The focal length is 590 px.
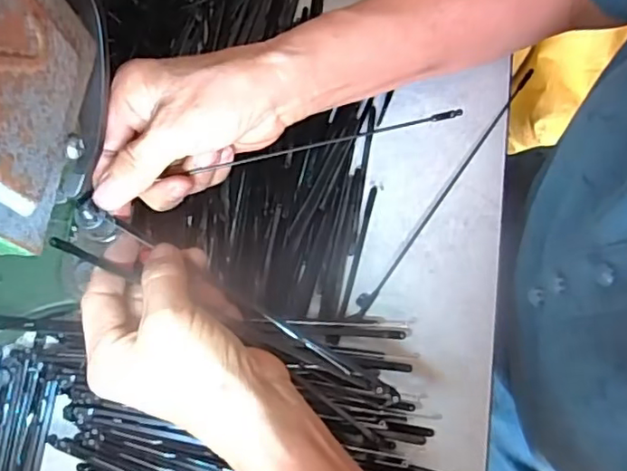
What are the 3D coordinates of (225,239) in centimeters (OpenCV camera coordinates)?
(-5.3, 0.2, 36.2)

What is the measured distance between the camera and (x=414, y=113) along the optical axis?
387mm

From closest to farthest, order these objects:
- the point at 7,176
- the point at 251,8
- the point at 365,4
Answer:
1. the point at 7,176
2. the point at 365,4
3. the point at 251,8

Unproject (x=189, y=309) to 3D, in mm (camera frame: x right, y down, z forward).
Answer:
(-55, 33, 263)

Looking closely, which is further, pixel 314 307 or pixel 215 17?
pixel 215 17

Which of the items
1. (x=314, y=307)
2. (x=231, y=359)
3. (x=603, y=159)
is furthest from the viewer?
(x=314, y=307)

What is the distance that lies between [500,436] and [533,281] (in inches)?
5.69

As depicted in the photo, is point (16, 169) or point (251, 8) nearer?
point (16, 169)

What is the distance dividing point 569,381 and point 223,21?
0.31 m

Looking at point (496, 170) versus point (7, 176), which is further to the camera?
point (496, 170)

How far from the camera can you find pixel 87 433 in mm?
339

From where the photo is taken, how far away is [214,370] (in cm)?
24.6

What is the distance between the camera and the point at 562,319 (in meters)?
0.29

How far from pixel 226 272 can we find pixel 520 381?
7.80 inches

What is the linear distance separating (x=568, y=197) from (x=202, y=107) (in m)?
0.19

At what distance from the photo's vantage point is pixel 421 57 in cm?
33.2

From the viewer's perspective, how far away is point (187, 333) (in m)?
0.25

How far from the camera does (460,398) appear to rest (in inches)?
13.17

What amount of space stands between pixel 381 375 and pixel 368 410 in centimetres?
2.1

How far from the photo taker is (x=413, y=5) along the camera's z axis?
0.32 metres

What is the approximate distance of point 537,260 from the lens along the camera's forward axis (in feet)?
1.09

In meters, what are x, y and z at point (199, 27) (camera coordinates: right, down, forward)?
(-0.078, -0.143, 0.408)
